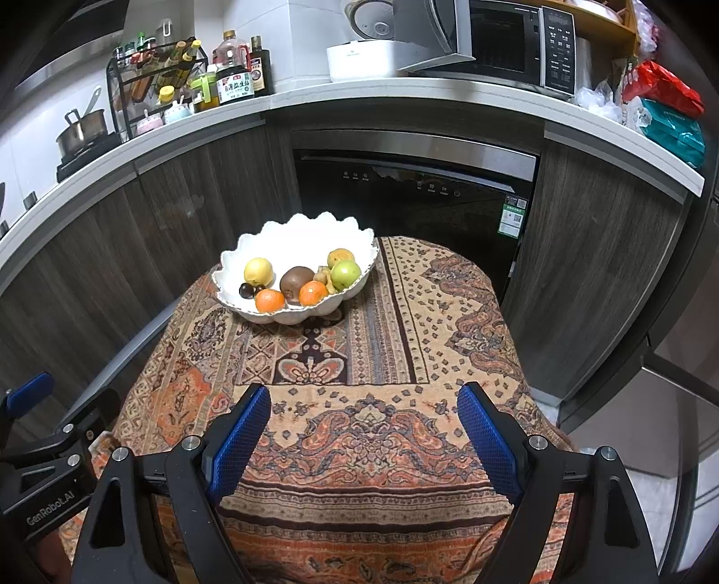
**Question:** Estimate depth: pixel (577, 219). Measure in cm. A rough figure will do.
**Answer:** 38 centimetres.

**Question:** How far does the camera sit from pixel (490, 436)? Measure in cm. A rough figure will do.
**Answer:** 8 centimetres.

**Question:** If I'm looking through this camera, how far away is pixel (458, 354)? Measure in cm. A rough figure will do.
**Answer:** 36 centimetres.

